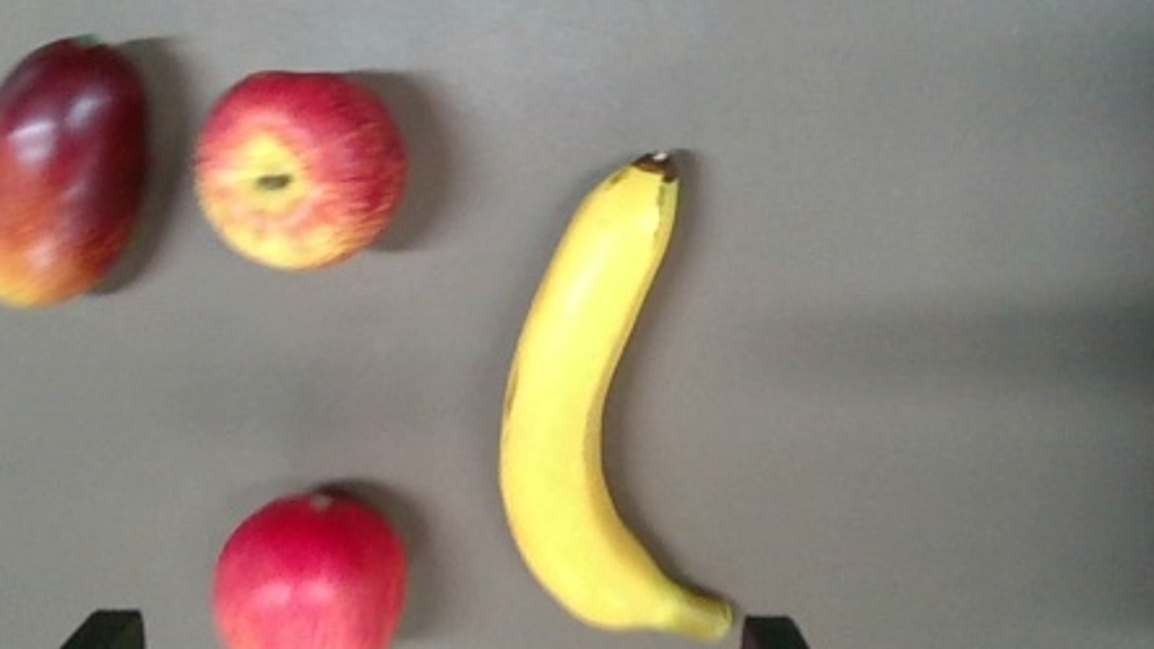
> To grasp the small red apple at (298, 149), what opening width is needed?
7.4 cm
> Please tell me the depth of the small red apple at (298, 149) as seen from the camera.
34.8 cm
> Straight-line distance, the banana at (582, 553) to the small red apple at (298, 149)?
18.3 cm
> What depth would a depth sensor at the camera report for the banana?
38.4 cm
